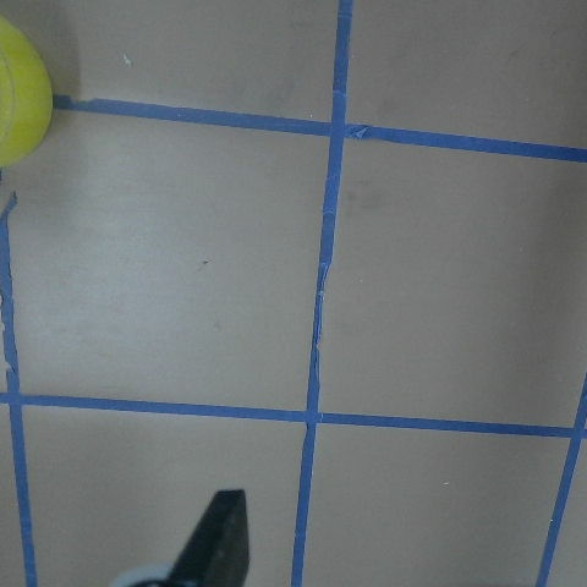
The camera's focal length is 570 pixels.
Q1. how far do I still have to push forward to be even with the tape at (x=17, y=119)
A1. 22.6cm.

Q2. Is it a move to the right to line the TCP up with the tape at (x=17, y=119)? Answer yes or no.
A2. No.

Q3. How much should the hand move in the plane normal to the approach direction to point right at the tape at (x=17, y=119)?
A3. Left 24.6cm; up 14.7cm.

